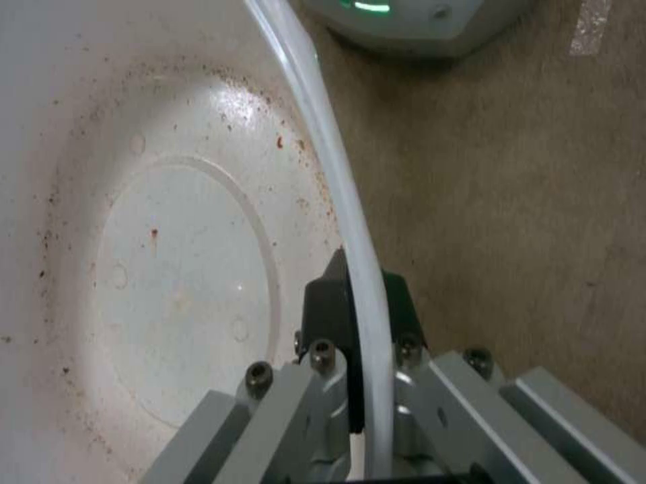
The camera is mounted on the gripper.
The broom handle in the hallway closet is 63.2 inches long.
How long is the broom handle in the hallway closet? 63.2 inches
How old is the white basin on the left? I can't tell its age from a photo.
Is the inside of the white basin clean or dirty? It's dirty, with brown and reddish specks scattered around it.
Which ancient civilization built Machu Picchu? The Inca built Machu Picchu in the 15th century.
What's the z-distance of the white container at (167, 269) from the camera? 6.8 inches.
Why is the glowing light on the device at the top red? It's actually green, not red.
